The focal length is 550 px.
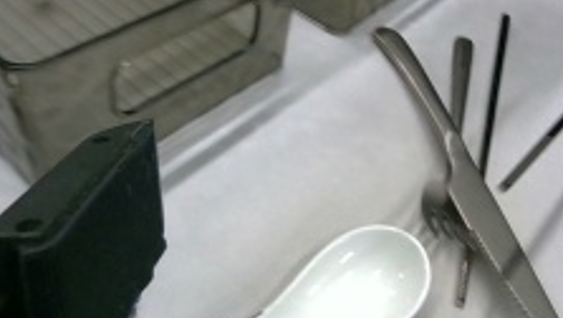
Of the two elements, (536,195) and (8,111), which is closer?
(8,111)

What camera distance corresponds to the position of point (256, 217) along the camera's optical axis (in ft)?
0.81

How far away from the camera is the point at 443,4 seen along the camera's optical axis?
389 millimetres

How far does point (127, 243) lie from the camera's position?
0.09m

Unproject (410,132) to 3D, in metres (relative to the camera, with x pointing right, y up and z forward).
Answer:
(0.071, 0.015, 0.296)

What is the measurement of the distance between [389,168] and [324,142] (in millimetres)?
36

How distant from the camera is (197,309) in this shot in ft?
0.71

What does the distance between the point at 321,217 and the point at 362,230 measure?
1.18 inches

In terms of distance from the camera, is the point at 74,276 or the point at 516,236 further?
the point at 516,236

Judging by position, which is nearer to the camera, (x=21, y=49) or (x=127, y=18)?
(x=21, y=49)

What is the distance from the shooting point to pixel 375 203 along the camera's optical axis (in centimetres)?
26.1

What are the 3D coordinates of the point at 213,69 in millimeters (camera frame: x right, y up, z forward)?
(-32, 43, 264)

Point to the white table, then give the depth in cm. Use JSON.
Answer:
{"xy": [319, 149], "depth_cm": 27.9}

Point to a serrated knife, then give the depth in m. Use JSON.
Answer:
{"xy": [475, 200], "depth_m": 0.250}

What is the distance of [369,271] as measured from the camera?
22.4 cm

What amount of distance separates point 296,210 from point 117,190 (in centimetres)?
17.4

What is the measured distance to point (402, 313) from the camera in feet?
0.69

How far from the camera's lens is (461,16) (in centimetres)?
38.0
